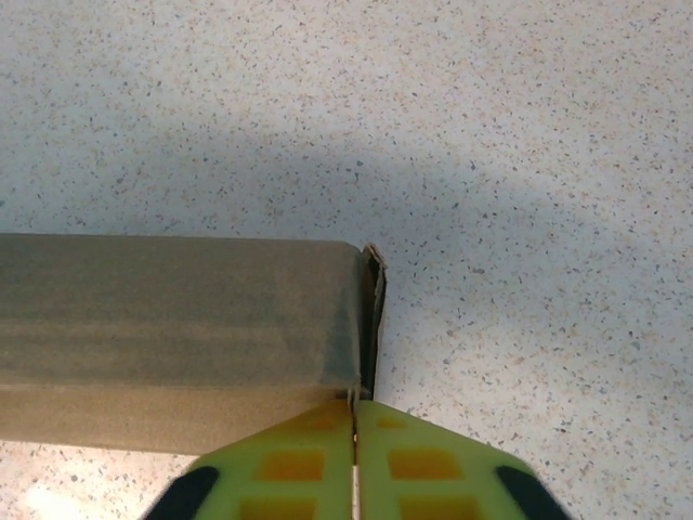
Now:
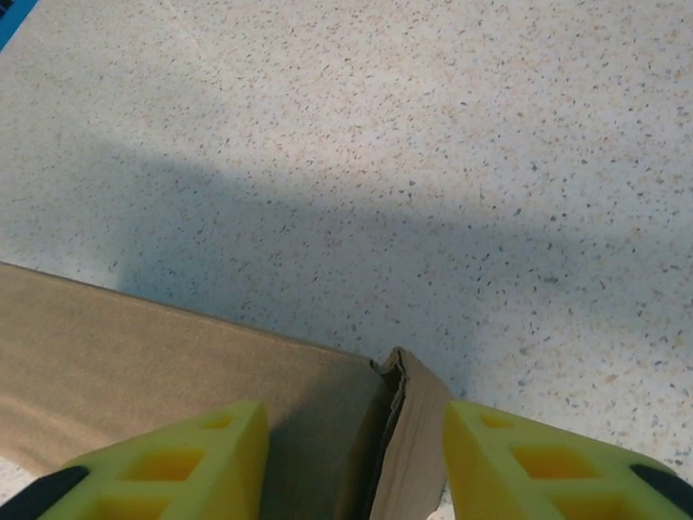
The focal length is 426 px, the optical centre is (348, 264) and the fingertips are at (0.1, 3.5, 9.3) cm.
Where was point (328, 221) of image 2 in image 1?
[270, 189]
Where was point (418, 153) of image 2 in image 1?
[368, 134]
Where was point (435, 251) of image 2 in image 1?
[377, 233]
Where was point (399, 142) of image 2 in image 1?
[349, 120]
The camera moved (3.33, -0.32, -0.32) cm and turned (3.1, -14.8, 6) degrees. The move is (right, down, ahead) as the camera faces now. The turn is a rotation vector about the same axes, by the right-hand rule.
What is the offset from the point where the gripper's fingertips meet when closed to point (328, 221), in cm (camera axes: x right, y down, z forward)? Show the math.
Match in image 1: (270, 189)
Lens distortion: small
Without the rotation = (270, 189) rotated by (-3.1, 14.8, -6) degrees = (375, 216)
Disparity in x = 375 - 328 = 47 px
Pixels from centre = 375 - 348 = 27 px
Depth = (focal length · move right - pixels from centre · move ahead) / disparity = (426 · 3.33 - 27 · (-0.32)) / 47 = (1418.58 - (-8.64)) / 47 = 1427.22 / 47 = 30.4 cm
Right of the camera = (x - centre x) · depth / focal length = (328 - 348) · 30.4 / 426 = -1.4 cm
Down from the camera = (y - centre y) · depth / focal length = (221 - 264) · 30.4 / 426 = -3.1 cm
From the fingertips = (right, down, depth) - fingertips = (-1.4, -3.1, 30.4) - (0.1, 3.5, 9.3) = (-1.5, -6.6, 21.1) cm
Between the fingers? no
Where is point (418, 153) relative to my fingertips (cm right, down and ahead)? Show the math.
Match in image 1: (368, 134)
Lens distortion: small
Without the rotation = (368, 134) rotated by (-3.1, 14.8, -6) degrees = (468, 147)
Disparity in x = 468 - 418 = 50 px
Pixels from centre = 468 - 348 = 120 px
Depth = (focal length · move right - pixels from centre · move ahead) / disparity = (426 · 3.33 - 120 · (-0.32)) / 50 = (1418.58 - (-38.4)) / 50 = 1456.98 / 50 = 29.1 cm
Right of the camera = (x - centre x) · depth / focal length = (418 - 348) · 29.1 / 426 = 4.8 cm
Down from the camera = (y - centre y) · depth / focal length = (153 - 264) · 29.1 / 426 = -7.6 cm
From the fingertips = (right, down, depth) - fingertips = (4.8, -7.6, 29.1) - (0.1, 3.5, 9.3) = (4.7, -11.1, 19.8) cm
Between the fingers? no
